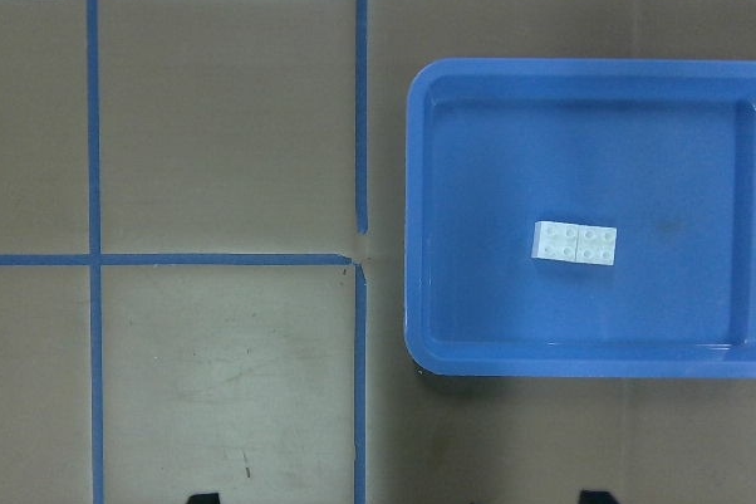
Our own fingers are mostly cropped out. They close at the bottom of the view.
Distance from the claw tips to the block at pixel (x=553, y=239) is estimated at 38.9 cm.
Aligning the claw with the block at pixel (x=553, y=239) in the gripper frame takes 15.7 cm to the right and 6.3 cm up.
